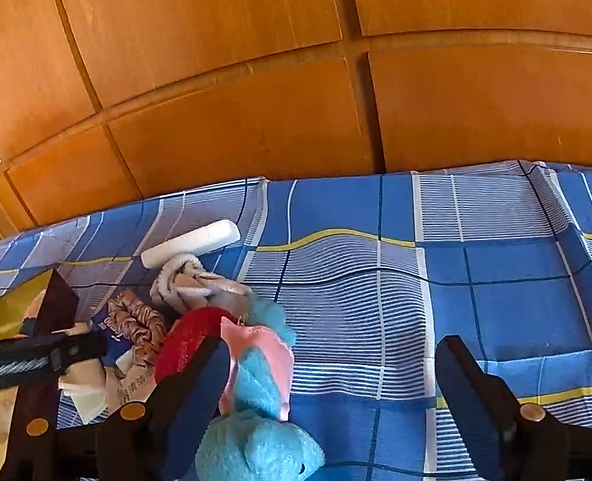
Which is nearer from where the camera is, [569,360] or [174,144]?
[569,360]

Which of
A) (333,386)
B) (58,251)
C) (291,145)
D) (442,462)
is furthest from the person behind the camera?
(58,251)

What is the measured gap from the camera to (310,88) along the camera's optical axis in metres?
0.39

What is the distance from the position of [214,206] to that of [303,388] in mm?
280

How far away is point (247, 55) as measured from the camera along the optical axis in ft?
1.22

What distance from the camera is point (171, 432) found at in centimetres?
6.9

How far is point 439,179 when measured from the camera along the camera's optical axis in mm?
351

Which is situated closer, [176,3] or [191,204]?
[176,3]

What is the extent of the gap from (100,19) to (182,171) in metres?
0.26

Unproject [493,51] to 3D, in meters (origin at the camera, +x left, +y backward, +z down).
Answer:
(-0.207, -0.302, -0.207)

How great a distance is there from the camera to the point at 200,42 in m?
0.37

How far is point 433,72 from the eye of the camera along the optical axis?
339mm

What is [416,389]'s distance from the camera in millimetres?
204

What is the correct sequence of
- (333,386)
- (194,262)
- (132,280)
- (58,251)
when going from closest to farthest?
(333,386) → (194,262) → (132,280) → (58,251)

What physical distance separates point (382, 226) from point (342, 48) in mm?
199

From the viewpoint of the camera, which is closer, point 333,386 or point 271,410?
point 271,410

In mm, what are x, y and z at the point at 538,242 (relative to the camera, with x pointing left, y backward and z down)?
(-218, -269, 2)

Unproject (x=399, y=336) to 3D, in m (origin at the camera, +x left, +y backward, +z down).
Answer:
(-0.072, -0.237, 0.068)

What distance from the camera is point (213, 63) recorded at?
1.261 ft

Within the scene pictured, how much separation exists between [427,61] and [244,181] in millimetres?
260

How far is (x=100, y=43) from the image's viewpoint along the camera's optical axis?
38.2 centimetres

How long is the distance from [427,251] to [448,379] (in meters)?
0.22

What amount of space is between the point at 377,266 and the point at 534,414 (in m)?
0.21
